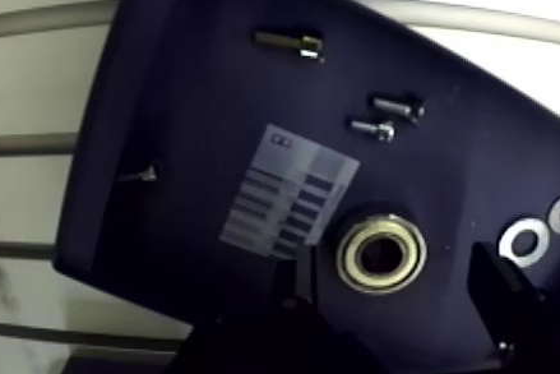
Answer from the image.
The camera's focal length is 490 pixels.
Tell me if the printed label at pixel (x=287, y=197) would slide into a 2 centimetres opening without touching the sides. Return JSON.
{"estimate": false}
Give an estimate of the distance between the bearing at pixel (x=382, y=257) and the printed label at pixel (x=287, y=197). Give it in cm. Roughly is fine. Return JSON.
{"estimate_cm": 4}
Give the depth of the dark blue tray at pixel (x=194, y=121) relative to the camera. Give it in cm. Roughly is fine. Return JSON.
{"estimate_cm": 17}
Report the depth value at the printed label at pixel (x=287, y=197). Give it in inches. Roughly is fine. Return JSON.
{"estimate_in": 7}
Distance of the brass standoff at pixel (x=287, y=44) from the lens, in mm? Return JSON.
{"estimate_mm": 150}
